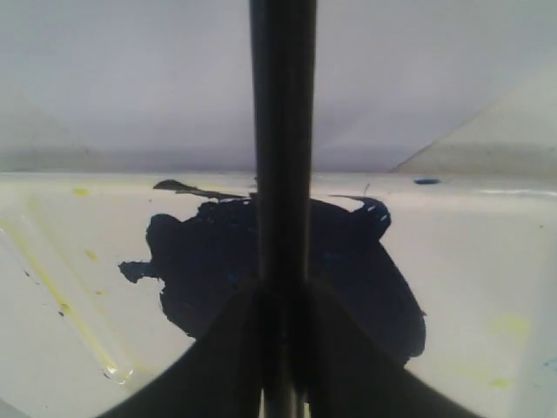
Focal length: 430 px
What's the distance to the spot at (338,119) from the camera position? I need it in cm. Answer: 13.4
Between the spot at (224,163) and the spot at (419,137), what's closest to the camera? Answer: spot at (419,137)
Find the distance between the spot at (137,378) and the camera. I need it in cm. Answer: 29.2
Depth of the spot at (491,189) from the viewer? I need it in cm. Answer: 12.6
